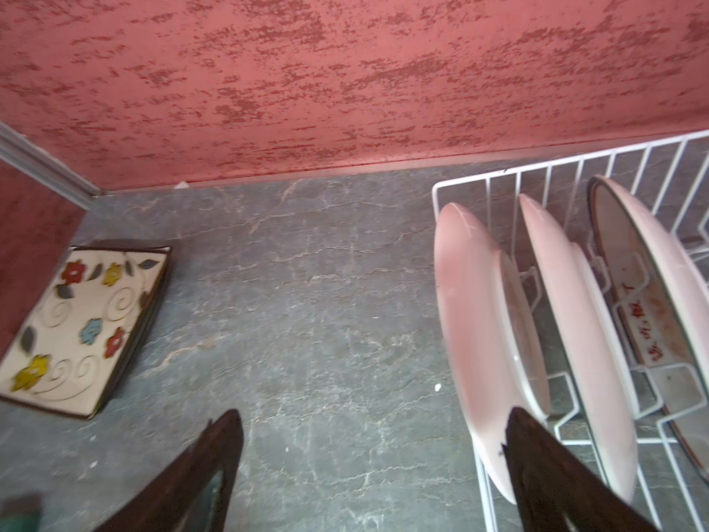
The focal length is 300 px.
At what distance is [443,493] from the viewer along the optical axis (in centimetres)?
27.2

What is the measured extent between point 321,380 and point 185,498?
0.280 metres

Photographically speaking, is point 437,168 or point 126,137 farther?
point 126,137

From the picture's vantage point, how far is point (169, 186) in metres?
0.565

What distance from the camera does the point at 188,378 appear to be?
0.392 meters

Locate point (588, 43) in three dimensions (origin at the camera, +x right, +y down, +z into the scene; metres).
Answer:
(0.239, -0.213, 0.288)

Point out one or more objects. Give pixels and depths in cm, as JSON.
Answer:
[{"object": "square plates", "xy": [82, 322], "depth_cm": 45.3}]

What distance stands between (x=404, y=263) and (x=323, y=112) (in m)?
0.220

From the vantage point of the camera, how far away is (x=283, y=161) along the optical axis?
0.501m

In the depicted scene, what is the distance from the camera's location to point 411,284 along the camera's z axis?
14.18 inches

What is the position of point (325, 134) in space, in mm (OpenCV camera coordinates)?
(-41, -181, 439)

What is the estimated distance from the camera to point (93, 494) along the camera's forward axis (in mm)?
364

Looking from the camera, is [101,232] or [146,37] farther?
[101,232]

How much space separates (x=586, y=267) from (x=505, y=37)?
253mm

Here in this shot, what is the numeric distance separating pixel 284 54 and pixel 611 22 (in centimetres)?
33.5

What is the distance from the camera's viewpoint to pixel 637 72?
1.004ft

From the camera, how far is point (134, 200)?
22.73 inches

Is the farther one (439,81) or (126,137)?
(126,137)
